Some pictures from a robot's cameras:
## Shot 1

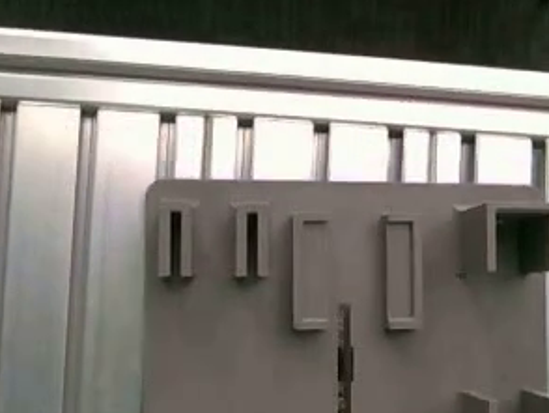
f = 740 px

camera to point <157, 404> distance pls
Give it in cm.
36
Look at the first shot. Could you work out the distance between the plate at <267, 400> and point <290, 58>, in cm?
17
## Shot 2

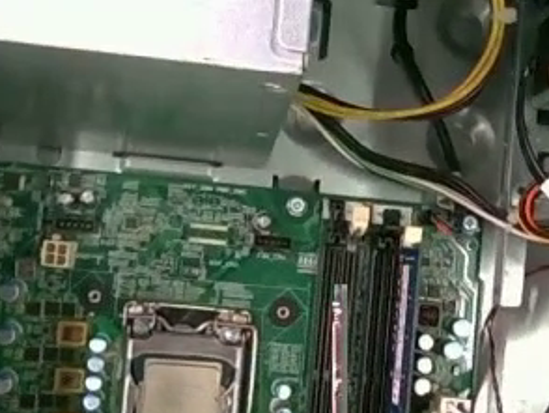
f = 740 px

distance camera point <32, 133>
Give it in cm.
28
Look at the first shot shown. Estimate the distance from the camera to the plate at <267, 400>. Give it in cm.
36
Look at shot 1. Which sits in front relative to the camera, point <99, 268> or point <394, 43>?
point <99, 268>
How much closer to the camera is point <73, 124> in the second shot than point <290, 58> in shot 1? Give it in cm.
14
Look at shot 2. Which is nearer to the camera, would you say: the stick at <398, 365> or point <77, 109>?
point <77, 109>
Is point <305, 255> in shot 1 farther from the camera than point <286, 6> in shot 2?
yep
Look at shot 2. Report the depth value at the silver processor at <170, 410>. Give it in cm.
29
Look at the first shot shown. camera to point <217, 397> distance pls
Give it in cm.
36
